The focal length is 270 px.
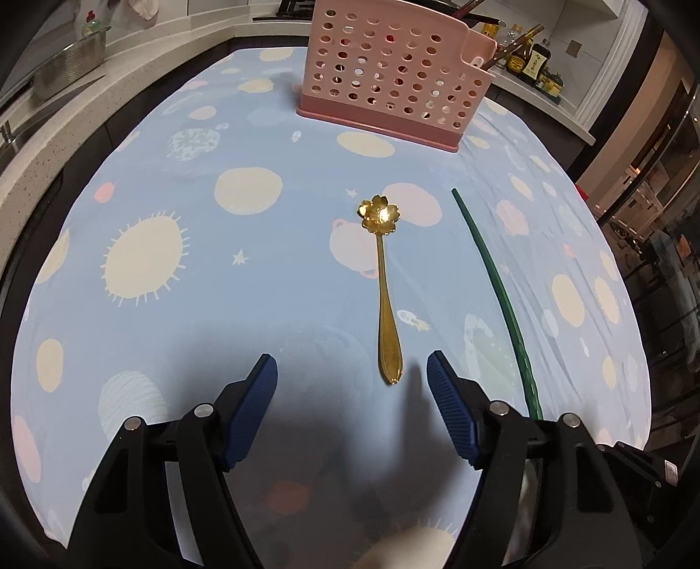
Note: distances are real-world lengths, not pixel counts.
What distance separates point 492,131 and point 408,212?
30.6 centimetres

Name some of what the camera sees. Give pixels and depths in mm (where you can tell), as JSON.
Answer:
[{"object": "metal bowl", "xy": [66, 70]}, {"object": "pink basket", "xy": [394, 74], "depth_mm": 188}, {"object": "blue patterned cloth", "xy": [263, 284], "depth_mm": 139}, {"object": "gold spoon", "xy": [384, 297], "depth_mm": 149}]

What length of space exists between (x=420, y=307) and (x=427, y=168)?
5.63 inches

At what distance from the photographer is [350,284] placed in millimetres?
149

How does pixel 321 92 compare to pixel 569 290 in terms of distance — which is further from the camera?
pixel 321 92

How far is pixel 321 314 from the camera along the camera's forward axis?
137mm

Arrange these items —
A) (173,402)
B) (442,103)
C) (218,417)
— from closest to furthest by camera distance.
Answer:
(218,417) < (173,402) < (442,103)

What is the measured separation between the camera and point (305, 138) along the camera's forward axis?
0.212 m

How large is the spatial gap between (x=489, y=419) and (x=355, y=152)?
217mm

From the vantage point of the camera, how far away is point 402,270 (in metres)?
0.161

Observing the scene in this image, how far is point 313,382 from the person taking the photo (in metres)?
0.119

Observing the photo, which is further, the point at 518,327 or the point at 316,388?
the point at 518,327

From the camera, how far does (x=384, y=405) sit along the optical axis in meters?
0.120

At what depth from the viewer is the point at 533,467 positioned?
0.352ft

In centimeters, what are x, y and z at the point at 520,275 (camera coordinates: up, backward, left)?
(0.7, -18.3, -13.4)

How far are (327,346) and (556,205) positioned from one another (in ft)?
1.120

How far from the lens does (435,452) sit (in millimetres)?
111

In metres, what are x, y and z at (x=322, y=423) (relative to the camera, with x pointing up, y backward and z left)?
(-0.064, -0.110, 0.013)
